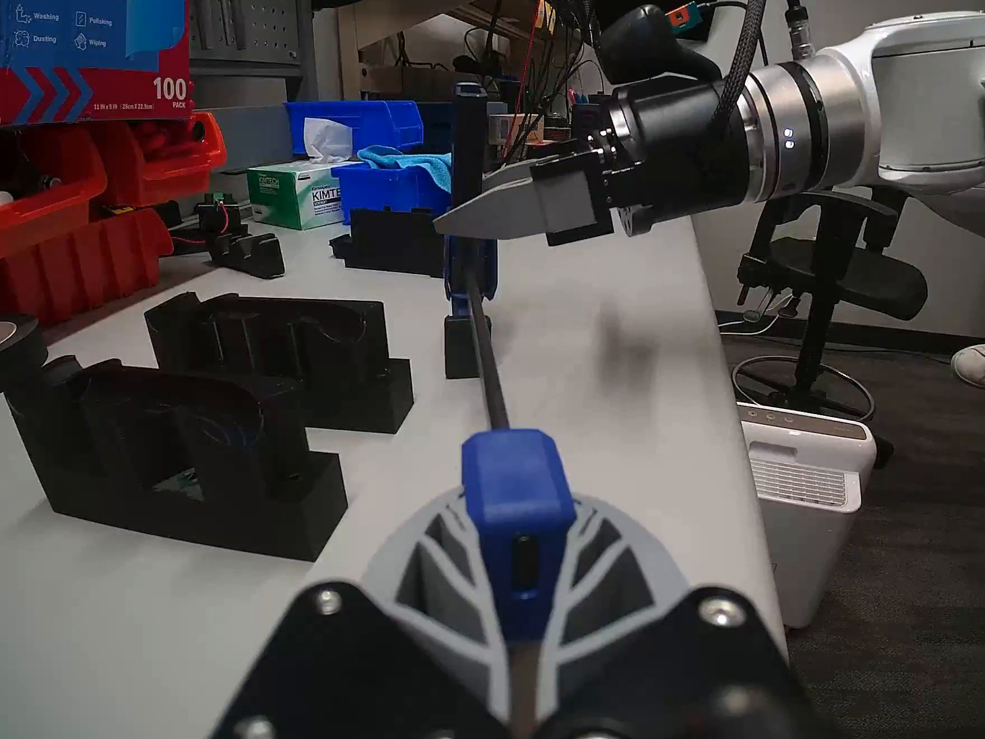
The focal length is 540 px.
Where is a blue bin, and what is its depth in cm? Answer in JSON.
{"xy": [401, 189], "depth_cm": 67.4}
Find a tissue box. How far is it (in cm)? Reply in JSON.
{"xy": [297, 193], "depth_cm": 67.3}
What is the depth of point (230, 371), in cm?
27.4
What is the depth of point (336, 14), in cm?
109.8
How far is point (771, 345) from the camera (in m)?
2.34
